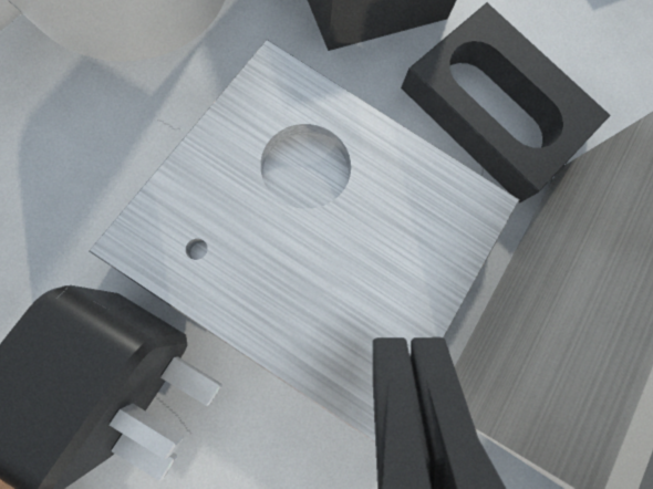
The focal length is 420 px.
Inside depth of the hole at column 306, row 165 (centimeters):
0.8
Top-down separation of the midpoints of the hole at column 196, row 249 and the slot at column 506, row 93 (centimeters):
12.1
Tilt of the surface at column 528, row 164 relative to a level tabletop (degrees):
0
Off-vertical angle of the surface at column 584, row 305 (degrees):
0
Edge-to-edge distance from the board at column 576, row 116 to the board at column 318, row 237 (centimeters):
1.0
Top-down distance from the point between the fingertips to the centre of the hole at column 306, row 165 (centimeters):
6.2
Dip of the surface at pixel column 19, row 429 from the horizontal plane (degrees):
0
